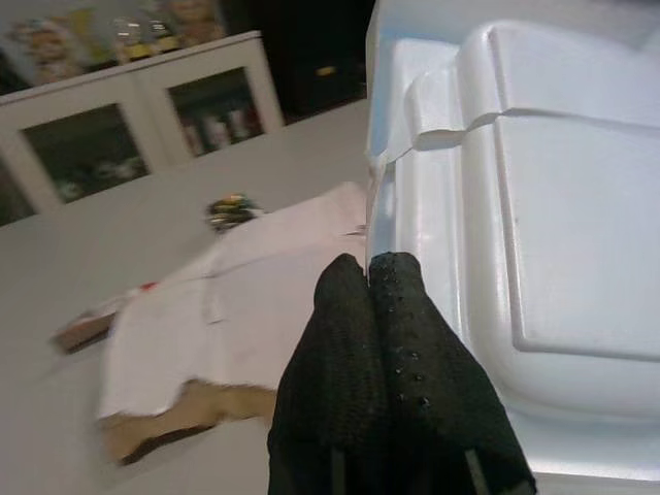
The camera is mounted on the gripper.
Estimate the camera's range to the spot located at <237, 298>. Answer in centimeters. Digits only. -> 25.9
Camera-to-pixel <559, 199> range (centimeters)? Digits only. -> 10.7
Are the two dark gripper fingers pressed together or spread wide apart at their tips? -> The tips of the dark fingers are close together.
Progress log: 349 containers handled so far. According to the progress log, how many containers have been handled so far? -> 349 containers
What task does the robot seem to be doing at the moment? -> Handling a white foam container
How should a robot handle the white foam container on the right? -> Grip it gently by an edge, since foam can dent or crack if squeezed hard.
